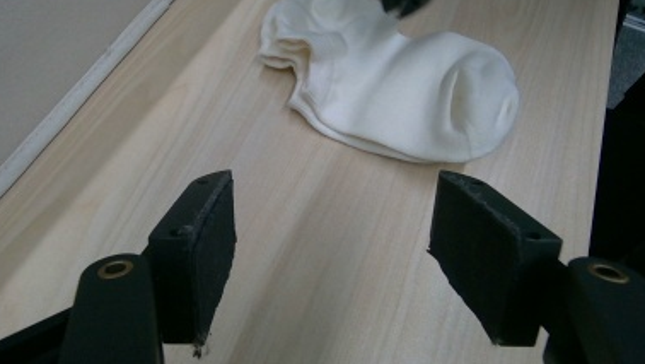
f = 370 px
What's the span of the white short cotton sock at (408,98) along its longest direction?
157 millimetres
